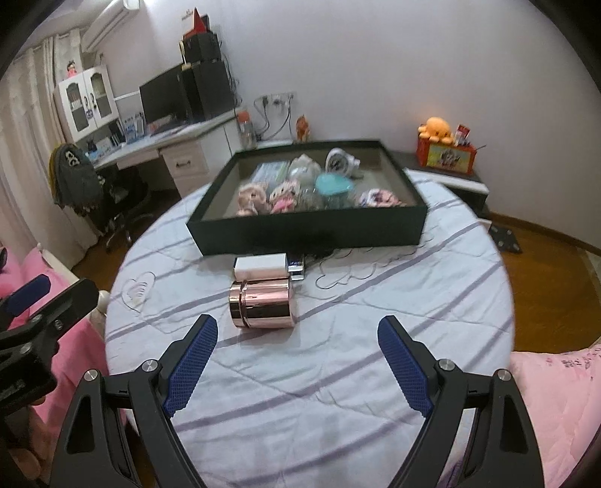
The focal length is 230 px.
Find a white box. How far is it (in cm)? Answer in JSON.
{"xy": [260, 265], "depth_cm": 21.5}
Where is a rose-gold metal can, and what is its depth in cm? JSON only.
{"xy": [263, 305], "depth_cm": 18.2}
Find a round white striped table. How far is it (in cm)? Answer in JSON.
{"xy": [371, 337], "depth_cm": 18.3}
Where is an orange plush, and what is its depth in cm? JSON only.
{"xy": [435, 129], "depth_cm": 90.1}
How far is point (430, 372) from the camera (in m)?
0.07
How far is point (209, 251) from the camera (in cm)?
28.2
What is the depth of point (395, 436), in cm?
12.0
